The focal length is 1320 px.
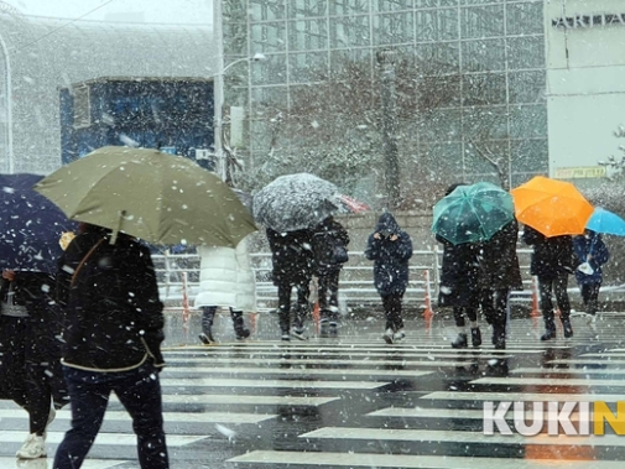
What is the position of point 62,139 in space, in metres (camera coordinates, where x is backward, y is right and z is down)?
(-68.02, -12.78, -4.87)

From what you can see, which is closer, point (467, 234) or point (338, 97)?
point (467, 234)

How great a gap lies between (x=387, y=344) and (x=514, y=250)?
237cm

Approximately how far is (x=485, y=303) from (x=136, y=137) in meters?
52.5

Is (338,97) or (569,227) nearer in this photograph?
(569,227)

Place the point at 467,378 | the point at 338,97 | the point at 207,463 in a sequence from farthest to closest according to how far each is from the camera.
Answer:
the point at 338,97, the point at 467,378, the point at 207,463

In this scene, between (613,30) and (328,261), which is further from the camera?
(613,30)

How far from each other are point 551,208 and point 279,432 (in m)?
6.61

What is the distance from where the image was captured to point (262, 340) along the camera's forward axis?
611 inches

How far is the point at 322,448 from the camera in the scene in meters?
7.25

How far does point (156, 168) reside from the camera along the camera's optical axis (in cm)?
578

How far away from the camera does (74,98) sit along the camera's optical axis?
66.5 m

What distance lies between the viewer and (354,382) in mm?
10385

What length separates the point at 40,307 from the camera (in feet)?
23.6

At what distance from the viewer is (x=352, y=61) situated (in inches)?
1957

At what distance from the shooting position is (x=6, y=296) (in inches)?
287

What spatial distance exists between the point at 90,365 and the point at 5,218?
66.3 inches

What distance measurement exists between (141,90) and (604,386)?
190ft

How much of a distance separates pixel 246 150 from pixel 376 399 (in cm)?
4400

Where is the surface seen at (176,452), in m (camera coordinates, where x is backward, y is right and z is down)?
(-7.35, -0.75, 1.21)

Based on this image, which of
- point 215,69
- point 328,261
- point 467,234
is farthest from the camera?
point 215,69

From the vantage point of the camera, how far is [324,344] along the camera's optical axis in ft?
47.9

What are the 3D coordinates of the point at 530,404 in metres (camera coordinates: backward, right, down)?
(-8.70, 1.44, 1.12)
